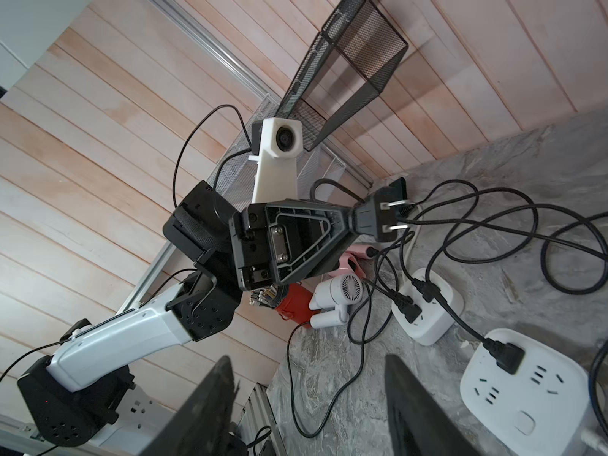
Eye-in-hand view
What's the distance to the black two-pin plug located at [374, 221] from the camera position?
156 millimeters.
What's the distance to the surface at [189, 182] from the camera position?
746 millimeters.
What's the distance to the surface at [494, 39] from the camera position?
400 millimeters.
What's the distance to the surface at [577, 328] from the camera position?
260 millimeters.
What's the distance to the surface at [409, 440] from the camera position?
77 millimeters.
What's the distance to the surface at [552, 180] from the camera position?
362 millimeters.
